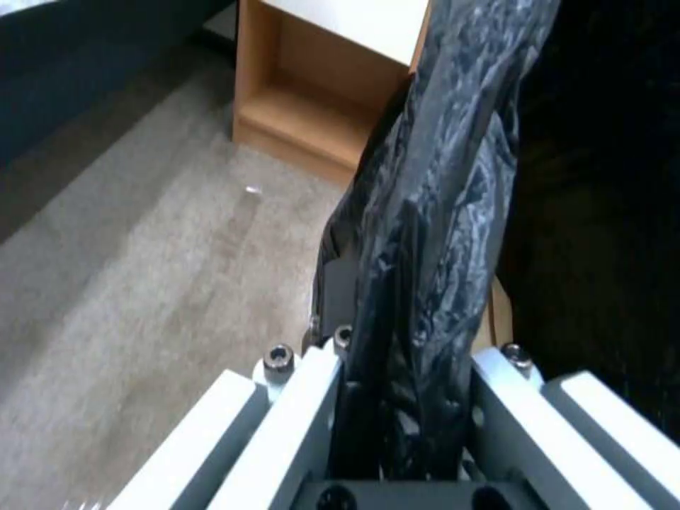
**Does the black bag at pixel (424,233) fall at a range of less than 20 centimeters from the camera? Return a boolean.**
True

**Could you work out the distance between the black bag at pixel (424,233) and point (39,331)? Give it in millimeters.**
Best guess: 605 millimeters.

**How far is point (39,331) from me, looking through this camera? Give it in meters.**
It's 0.481 meters away.

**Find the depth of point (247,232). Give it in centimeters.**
70.9 centimeters or so.

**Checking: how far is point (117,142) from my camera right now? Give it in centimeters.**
About 76.5 centimeters from the camera.

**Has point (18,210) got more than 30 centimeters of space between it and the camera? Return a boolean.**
True

